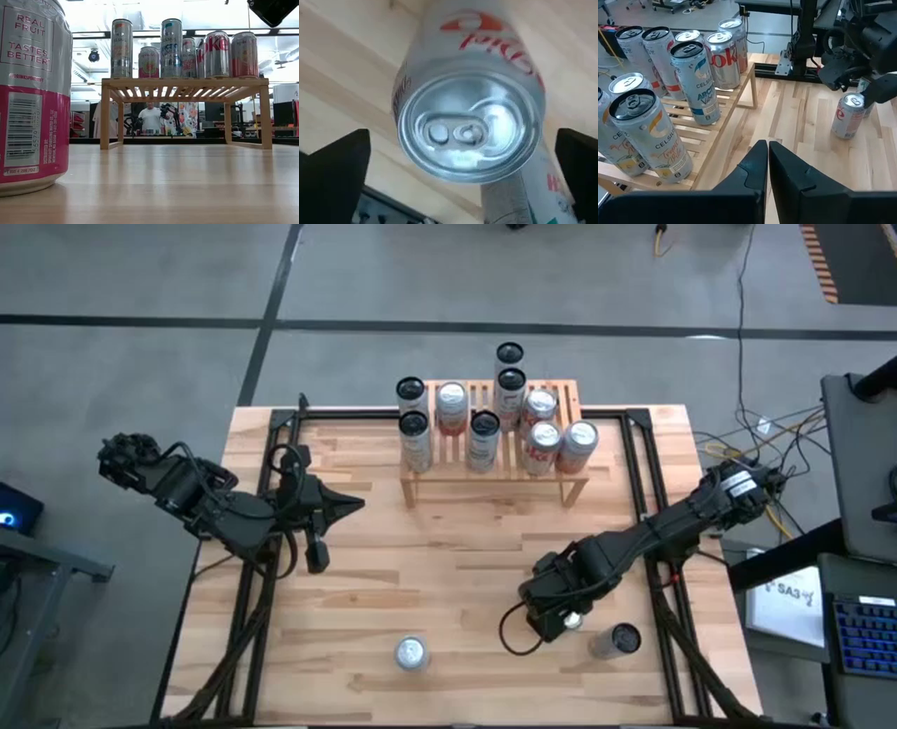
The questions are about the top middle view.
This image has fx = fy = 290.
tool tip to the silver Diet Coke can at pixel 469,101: 0.017 m
